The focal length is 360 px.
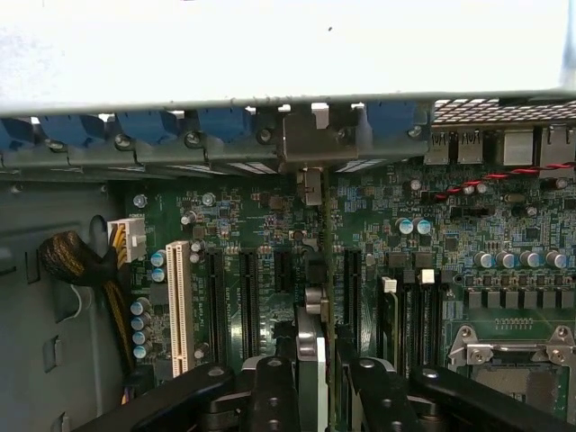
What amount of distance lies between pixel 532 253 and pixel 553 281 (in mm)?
26

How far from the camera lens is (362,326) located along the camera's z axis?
0.211m

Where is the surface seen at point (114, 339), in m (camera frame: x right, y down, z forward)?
(-0.104, 0.072, 0.212)

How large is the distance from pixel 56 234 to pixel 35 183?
0.024m

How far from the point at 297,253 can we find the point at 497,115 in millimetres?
122

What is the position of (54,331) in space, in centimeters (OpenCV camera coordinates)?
(-10.8, 5.2, 16.3)

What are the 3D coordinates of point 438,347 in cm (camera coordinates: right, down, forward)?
(9.0, 7.5, 20.8)

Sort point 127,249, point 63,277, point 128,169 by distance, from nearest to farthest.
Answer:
point 128,169 → point 63,277 → point 127,249

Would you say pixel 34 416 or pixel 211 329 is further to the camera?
pixel 211 329

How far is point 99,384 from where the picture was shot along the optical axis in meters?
0.196

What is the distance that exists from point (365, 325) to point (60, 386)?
162 millimetres

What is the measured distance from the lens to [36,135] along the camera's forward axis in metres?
0.098

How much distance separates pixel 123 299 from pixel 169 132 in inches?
5.88

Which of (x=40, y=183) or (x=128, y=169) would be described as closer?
(x=128, y=169)

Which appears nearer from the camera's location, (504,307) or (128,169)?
(128,169)

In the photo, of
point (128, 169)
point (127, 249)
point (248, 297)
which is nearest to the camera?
point (128, 169)

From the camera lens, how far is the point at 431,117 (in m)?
0.097

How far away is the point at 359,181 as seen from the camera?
20.5cm

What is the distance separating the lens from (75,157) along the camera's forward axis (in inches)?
3.97

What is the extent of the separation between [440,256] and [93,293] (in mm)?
194

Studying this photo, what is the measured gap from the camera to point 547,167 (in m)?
0.152

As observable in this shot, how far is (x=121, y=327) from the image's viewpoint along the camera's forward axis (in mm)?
209

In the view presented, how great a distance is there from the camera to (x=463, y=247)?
0.205 meters
